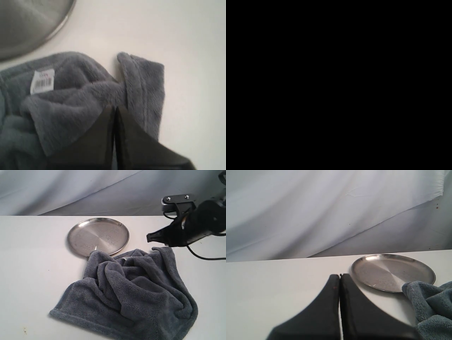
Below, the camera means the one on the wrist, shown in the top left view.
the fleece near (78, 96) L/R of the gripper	left
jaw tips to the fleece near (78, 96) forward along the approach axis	9.5 cm
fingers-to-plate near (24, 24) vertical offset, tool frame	up: 5.4 cm
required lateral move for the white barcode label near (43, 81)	left
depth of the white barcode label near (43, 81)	24.1 cm
